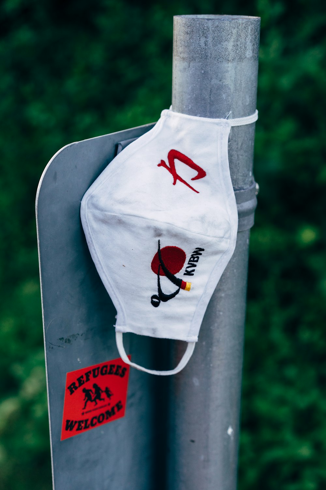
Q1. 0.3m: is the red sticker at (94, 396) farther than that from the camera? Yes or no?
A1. yes

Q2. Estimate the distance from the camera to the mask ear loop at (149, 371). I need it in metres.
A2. about 0.690m

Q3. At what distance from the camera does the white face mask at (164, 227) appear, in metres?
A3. about 0.645m

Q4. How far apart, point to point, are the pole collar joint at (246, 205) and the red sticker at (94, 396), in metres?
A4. about 0.218m

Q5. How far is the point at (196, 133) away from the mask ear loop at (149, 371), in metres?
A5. about 0.206m

